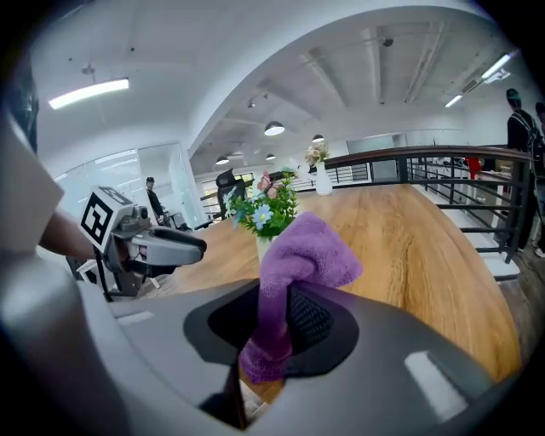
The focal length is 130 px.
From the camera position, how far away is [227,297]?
0.067 m

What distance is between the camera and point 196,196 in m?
2.715

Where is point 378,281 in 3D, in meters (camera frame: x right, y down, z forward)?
(0.159, 0.101, 0.152)

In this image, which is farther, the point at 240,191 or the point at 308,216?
the point at 240,191

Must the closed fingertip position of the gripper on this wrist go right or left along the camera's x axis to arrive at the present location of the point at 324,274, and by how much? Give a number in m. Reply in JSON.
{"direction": "right", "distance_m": 0.047}

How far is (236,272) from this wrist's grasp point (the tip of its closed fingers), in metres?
0.195

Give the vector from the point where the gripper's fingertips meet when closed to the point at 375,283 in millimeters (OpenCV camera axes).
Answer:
(158, 50, 44)

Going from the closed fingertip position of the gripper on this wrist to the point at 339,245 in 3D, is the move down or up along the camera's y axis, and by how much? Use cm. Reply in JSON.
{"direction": "up", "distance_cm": 2.8}

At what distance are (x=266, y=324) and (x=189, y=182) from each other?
326.6 centimetres

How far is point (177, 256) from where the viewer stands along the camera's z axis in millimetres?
129

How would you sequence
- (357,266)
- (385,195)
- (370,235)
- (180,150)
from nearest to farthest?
(357,266)
(370,235)
(385,195)
(180,150)

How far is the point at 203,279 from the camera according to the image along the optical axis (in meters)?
0.260

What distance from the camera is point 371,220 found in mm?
328

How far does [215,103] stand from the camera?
1.480 meters

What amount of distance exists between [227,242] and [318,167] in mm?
653

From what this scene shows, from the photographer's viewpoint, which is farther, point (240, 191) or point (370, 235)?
point (240, 191)

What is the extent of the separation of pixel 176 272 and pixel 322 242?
1.350 ft

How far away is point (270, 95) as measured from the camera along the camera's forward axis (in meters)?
2.873

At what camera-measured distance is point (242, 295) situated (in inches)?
2.91

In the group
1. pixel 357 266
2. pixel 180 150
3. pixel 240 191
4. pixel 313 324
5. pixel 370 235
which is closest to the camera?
pixel 313 324

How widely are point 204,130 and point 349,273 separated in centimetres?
285.9

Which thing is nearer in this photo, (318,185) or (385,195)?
(385,195)

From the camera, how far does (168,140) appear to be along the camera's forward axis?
2.119 m

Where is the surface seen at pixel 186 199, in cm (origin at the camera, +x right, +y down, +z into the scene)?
(-224.6, -40.7, 292.0)

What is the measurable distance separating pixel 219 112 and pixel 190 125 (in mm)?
1203

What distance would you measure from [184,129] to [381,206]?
146.34 inches

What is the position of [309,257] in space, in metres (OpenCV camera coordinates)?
(0.028, 0.034, 0.098)
